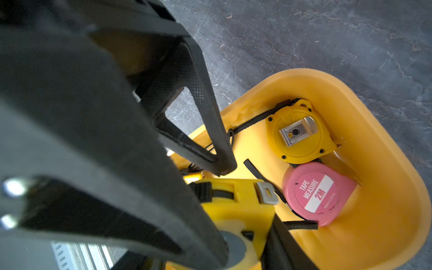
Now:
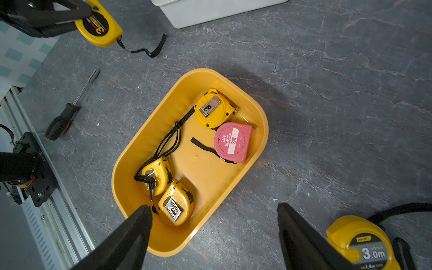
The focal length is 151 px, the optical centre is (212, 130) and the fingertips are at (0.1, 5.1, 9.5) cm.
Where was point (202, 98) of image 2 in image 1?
[287, 113]
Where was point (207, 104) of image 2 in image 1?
[294, 126]
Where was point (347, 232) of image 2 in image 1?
out of view
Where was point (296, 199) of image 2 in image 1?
out of view
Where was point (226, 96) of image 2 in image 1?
[324, 119]
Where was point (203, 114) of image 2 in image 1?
[283, 140]
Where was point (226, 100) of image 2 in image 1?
[325, 127]
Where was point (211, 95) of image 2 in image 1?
[303, 111]
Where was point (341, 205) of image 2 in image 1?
out of view
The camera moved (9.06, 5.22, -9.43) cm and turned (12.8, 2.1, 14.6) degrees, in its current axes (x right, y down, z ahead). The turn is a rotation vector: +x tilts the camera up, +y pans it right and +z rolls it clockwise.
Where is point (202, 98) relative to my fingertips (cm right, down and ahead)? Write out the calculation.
Same point in image 1: (287, 113)
Lens distortion: small
Without the rotation = (287, 113) rotated by (-12.8, -2.1, -14.6) degrees = (277, 129)
Shift in x = 277 − 202 = 75 px
Pixels from centre = 277 − 212 = 65 px
Depth = (focal length × move right − pixels from centre × move ahead) ÷ shift = (151 × 9.06 − 65 × (-9.43)) ÷ 75 = (1368.06 − (-612.95)) ÷ 75 = 1981.01 ÷ 75 = 26.4 cm
Right of the camera ≈ -1.7 cm
Down from the camera ≈ -5.2 cm
Offset = (right, down, depth) − fingertips = (-1.7, -5.2, 26.4) − (0.1, 5.1, 9.5) = (-1.8, -10.3, 16.9) cm
Would closing now pinch that exact spot? no
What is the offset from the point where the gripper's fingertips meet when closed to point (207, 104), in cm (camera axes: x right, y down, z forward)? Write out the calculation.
Same point in image 1: (294, 126)
Lens distortion: small
Without the rotation = (294, 126) rotated by (-12.8, -2.1, -14.6) degrees = (288, 140)
Shift in x = 288 − 207 = 81 px
Pixels from centre = 288 − 212 = 76 px
Depth = (focal length × move right − pixels from centre × move ahead) ÷ shift = (151 × 9.06 − 76 × (-9.43)) ÷ 81 = (1368.06 − (-716.68)) ÷ 81 = 2084.74 ÷ 81 = 25.7 cm
Right of the camera ≈ -0.9 cm
Down from the camera ≈ -4.2 cm
Offset = (right, down, depth) − fingertips = (-0.9, -4.2, 25.7) − (0.1, 5.1, 9.5) = (-1.0, -9.3, 16.2) cm
Would closing now pinch that exact spot? no
